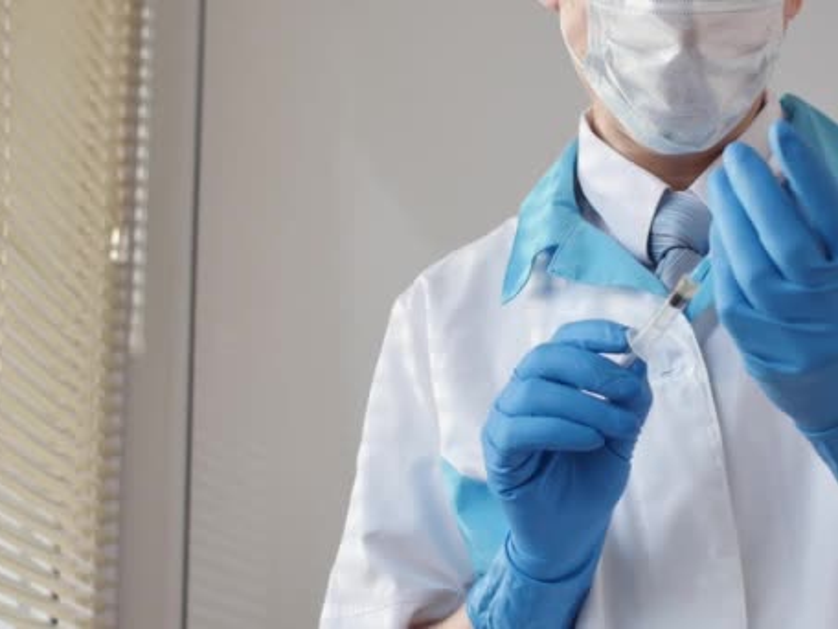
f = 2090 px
Query: What's the z-distance of the blue scrub collar located at (611, 256) from the camera?
Result: 131 centimeters.
Query: How far is the syringe located at (660, 320) from me, looking through this camera?
Result: 119 centimeters.
Query: between the blue latex glove located at (827, 335) and the patterned tie located at (679, 236) which is further from camera
Result: The patterned tie.
